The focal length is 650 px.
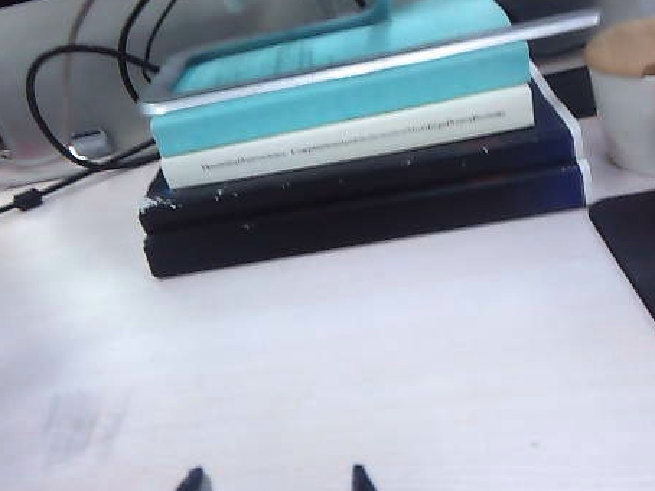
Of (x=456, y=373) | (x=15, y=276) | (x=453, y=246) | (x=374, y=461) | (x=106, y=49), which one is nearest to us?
(x=374, y=461)

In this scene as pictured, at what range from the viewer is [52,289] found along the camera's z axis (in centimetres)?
47.7

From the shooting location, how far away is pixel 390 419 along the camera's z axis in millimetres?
303

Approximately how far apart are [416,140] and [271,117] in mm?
97

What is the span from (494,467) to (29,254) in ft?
1.357

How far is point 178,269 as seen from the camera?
452 millimetres

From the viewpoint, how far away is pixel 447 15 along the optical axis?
0.503 metres

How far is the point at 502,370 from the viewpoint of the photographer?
12.34 inches

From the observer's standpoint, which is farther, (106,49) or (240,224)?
(106,49)

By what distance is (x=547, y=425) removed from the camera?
280 millimetres

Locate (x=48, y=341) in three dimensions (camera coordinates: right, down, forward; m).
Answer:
(-0.175, 0.060, 0.421)

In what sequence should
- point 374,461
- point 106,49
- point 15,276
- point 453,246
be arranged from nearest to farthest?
point 374,461
point 453,246
point 15,276
point 106,49

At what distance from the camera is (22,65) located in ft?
2.152

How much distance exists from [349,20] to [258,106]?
0.152 m

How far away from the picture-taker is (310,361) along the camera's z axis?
35.0 centimetres

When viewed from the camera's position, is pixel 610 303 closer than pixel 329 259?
Yes

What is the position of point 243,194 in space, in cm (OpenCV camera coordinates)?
(-5.6, -3.4, 43.6)

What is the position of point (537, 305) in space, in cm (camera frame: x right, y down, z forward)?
(11.2, 3.2, 34.7)

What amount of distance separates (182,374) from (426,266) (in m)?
0.155

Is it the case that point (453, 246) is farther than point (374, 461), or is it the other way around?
point (453, 246)

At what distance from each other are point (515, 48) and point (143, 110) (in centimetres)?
25.4

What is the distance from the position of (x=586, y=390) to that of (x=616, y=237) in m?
0.120

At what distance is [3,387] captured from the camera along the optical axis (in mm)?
391
